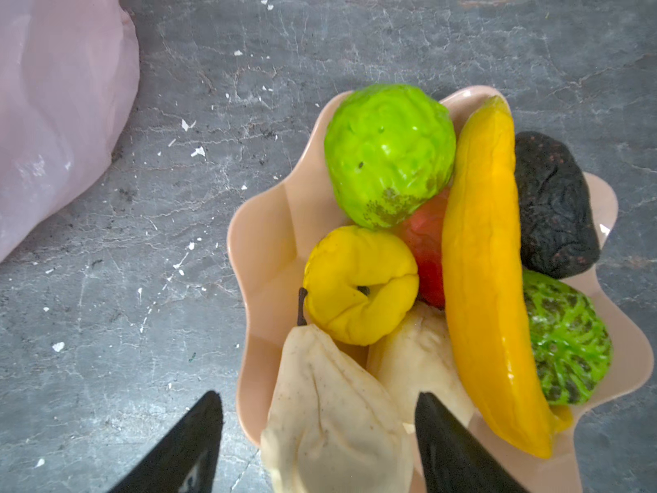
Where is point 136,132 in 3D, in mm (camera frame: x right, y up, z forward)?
(-155, 86, 221)

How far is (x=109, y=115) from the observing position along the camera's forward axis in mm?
189

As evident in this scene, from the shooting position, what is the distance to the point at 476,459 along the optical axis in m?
0.066

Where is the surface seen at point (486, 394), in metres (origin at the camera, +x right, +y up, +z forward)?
(0.074, -0.065, 0.131)

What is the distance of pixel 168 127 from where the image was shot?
22.4 cm

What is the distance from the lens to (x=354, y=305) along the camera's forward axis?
0.146 meters

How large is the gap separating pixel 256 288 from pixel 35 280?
0.176 m

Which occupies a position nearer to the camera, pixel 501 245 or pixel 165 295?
pixel 501 245

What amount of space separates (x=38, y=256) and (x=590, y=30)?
530 millimetres

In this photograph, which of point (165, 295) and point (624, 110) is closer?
point (165, 295)

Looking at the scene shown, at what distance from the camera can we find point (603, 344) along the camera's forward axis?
0.482 feet

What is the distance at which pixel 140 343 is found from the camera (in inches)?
7.90

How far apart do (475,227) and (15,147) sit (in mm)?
234

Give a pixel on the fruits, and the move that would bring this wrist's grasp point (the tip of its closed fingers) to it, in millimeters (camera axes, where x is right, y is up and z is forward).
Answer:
(361, 282), offset (18, 33, 52)

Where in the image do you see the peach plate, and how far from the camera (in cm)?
[259, 239], 16.2 cm

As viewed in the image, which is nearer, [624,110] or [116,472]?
[116,472]

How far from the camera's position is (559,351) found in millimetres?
149

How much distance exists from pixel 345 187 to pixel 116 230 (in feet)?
0.603

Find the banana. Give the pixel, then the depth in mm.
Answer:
[487,263], 127 mm

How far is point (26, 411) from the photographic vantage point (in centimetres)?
18.7
